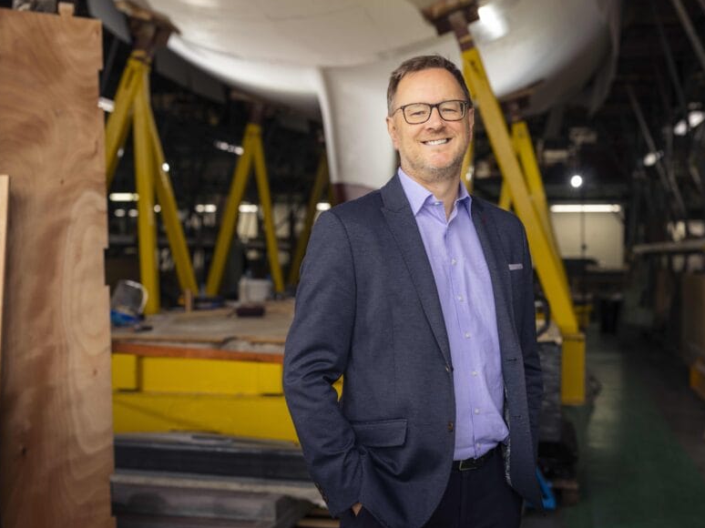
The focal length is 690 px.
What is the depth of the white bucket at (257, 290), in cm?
694.5
